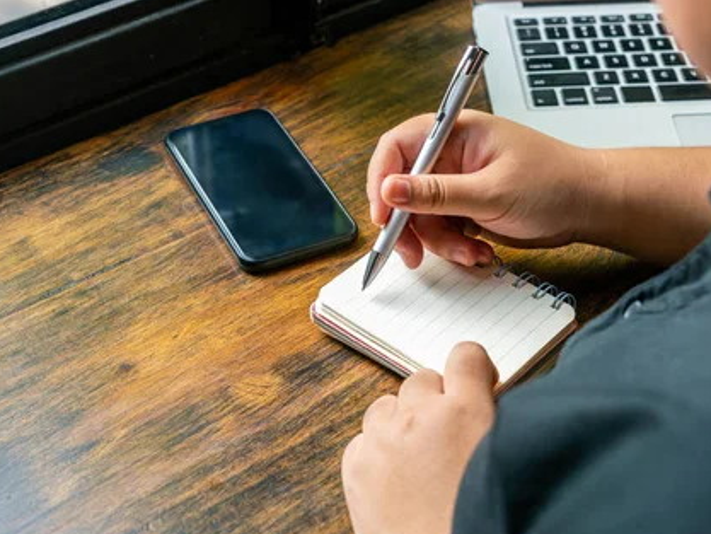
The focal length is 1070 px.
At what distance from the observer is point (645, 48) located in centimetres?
111

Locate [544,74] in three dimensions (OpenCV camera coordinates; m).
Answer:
(0.19, -0.19, 1.08)

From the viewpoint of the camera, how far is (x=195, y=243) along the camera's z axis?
36.3 inches

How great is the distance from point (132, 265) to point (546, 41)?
1.62 ft

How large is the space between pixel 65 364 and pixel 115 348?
4 cm

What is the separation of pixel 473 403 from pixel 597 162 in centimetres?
28

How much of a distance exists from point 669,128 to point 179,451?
0.57m

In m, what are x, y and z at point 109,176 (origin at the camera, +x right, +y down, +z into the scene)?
(-0.22, -0.08, 1.00)

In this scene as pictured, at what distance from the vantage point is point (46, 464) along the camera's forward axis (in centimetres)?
74

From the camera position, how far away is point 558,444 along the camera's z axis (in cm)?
49

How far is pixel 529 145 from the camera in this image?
87 cm

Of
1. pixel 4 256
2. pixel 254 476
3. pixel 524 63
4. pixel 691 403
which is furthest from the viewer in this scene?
pixel 524 63

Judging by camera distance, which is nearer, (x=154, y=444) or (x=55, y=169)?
(x=154, y=444)

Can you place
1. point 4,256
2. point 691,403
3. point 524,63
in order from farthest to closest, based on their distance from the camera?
1. point 524,63
2. point 4,256
3. point 691,403

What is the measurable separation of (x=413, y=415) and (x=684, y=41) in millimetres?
325

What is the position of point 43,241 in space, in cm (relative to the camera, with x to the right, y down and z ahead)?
(-26, -2, 92)

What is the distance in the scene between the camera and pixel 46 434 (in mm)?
760

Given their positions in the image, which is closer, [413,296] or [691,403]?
[691,403]

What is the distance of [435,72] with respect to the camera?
3.76 feet

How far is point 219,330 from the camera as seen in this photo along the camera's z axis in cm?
84

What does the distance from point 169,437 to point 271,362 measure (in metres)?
0.10

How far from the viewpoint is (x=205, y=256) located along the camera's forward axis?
91cm

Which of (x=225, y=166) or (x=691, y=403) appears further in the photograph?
(x=225, y=166)
